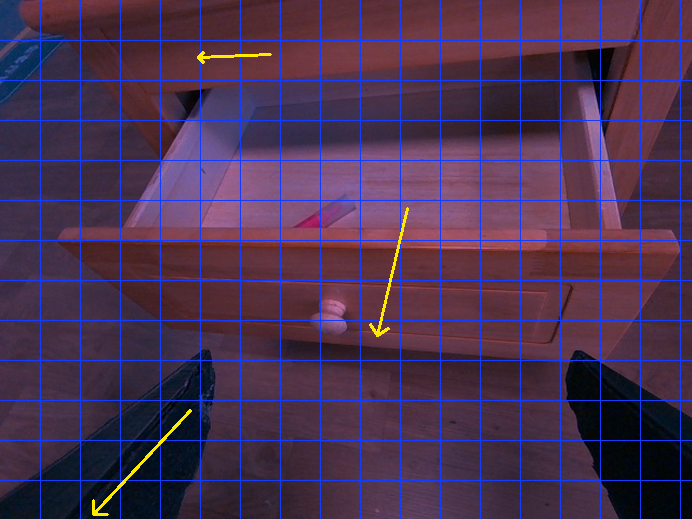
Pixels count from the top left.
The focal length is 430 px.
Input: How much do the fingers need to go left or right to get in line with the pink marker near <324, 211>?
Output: left by 28 mm
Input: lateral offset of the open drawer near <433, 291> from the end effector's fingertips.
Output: right by 43 mm
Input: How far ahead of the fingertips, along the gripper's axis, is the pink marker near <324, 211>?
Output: 286 mm
